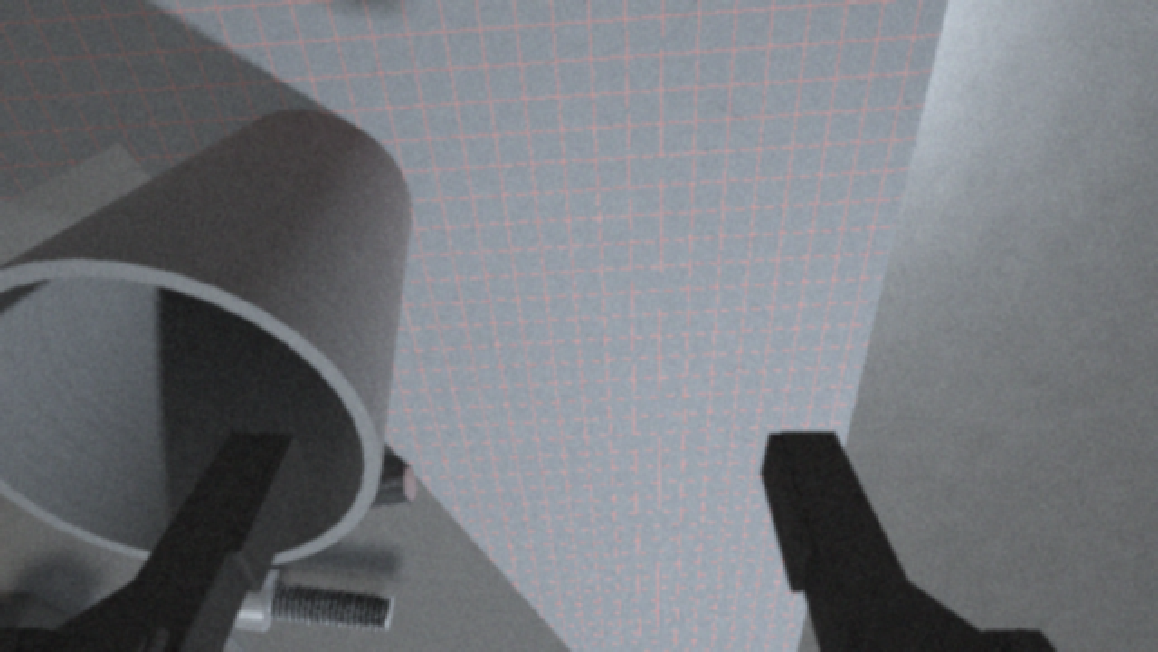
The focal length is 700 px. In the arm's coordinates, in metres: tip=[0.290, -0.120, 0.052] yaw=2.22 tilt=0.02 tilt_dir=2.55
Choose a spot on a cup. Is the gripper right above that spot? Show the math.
Cup: at (198, 370)
Where the gripper would land: (547, 183)
Gap right in the picture ≈ -0.087 m
Gap up in the picture ≈ -0.025 m
Picture right, in the arm's axes = (cos(yaw), sin(yaw)) = (cos(2.22), sin(2.22)) = (-0.605, 0.797)
Picture up, in the arm's axes = (-sin(yaw), cos(yaw)) = (-0.797, -0.605)
Move = gap right * picture right + gap up * picture up = -0.087 * (-0.605, 0.797) + (-0.025) * (-0.797, -0.605) = (0.073, -0.054) m
Target = tip + move = (0.290, -0.120) + (0.073, -0.054) = (0.363, -0.174) m
Length of the move = sqrt(0.073^2 + (-0.054)^2) = 0.091 m
Lined up (within 0.02 m)? 0.091 >= 0.02, so no
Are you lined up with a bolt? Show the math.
Bolt: at (312, 605)
Where the gripper would land: (547, 183)
Gap right in the picture ≈ -0.106 m
Gap up in the picture ≈ -0.184 m
Picture right, in the arm's axes = (cos(yaw), sin(yaw)) = (cos(2.22), sin(2.22)) = (-0.605, 0.797)
Picture up, in the arm's axes = (-sin(yaw), cos(yaw)) = (-0.797, -0.605)
Move = gap right * picture right + gap up * picture up = -0.106 * (-0.605, 0.797) + (-0.184) * (-0.797, -0.605) = (0.211, 0.027) m
Target = tip + move = (0.290, -0.120) + (0.211, 0.027) = (0.501, -0.093) m
Length of the move = sqrt(0.211^2 + 0.027^2) = 0.213 m
Lined up (within 0.02 m)? 0.213 >= 0.02, so no
